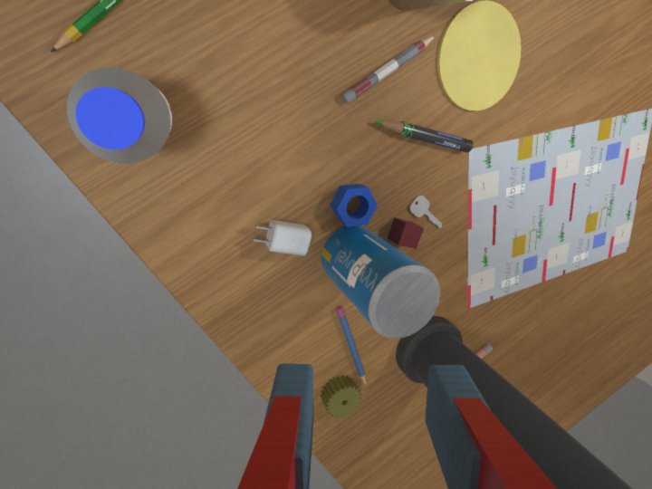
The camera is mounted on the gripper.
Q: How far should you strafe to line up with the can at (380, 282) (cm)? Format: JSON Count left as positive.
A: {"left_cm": -2.8}
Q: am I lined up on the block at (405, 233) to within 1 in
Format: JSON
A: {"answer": false}
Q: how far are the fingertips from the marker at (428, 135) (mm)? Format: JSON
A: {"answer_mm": 335}
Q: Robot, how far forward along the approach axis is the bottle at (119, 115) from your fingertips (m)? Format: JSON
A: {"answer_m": 0.116}
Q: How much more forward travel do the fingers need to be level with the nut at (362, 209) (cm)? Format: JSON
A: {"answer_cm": 30.1}
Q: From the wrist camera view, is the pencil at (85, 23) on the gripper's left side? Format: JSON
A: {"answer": true}
